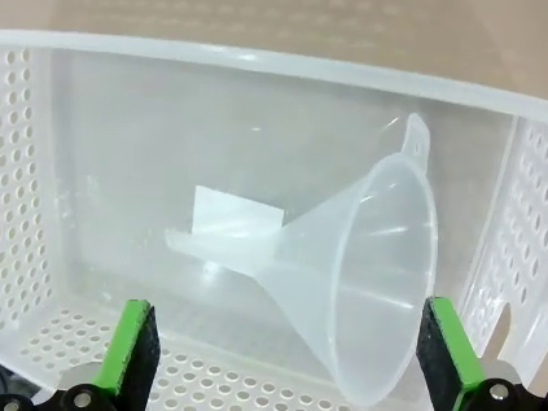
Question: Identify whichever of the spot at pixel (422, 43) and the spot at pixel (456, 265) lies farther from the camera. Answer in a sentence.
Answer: My answer is the spot at pixel (456, 265).

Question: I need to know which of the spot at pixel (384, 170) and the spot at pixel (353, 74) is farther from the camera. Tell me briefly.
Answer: Probably the spot at pixel (384, 170).

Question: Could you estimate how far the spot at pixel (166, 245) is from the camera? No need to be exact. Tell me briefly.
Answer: About 28 centimeters.

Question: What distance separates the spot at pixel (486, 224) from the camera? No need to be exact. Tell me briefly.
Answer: 21 centimeters or so.

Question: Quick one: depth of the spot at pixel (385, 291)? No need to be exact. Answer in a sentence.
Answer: It's roughly 24 centimeters from the lens.

